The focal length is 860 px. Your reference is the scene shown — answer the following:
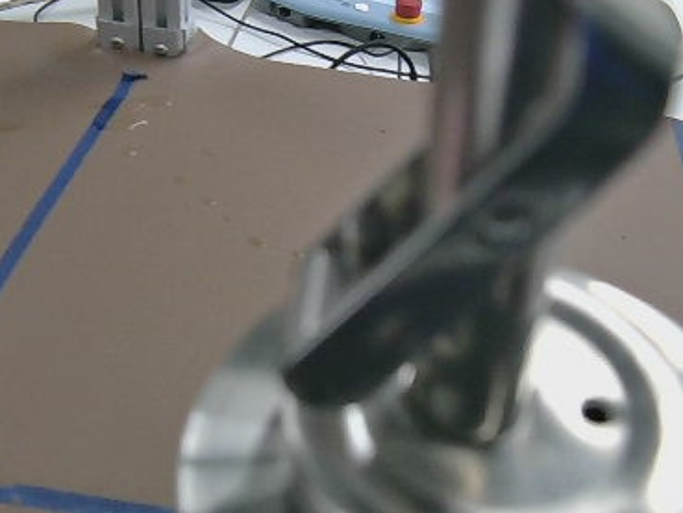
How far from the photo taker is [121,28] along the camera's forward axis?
621 mm

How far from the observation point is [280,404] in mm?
148

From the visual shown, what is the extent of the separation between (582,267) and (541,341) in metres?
0.367

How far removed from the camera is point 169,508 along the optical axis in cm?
35.2

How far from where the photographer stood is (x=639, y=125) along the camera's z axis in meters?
0.096

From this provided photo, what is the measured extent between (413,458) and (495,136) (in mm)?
55

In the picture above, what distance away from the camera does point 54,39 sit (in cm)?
64.4

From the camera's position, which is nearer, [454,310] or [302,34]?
[454,310]

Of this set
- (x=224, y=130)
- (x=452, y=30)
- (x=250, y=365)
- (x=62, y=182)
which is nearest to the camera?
(x=452, y=30)

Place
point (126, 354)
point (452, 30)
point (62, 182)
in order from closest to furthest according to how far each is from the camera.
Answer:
1. point (452, 30)
2. point (126, 354)
3. point (62, 182)

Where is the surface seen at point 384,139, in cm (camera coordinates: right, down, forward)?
(2.9, -7.9, 58.3)

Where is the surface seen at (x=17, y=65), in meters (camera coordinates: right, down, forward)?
(-0.231, -0.136, 0.613)

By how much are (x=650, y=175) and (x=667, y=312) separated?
0.141 m

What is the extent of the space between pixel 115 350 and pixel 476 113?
13.54 inches

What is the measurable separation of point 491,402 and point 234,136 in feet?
1.518

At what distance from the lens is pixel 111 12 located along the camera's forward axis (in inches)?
24.20

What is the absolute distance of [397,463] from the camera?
0.130m

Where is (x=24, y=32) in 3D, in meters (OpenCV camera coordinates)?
(-0.239, -0.169, 0.651)

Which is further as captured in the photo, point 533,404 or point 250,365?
point 250,365

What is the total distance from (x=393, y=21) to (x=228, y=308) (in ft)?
1.738

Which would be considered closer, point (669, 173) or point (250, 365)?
point (250, 365)

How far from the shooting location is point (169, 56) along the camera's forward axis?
63.2cm

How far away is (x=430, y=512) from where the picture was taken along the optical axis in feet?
0.407
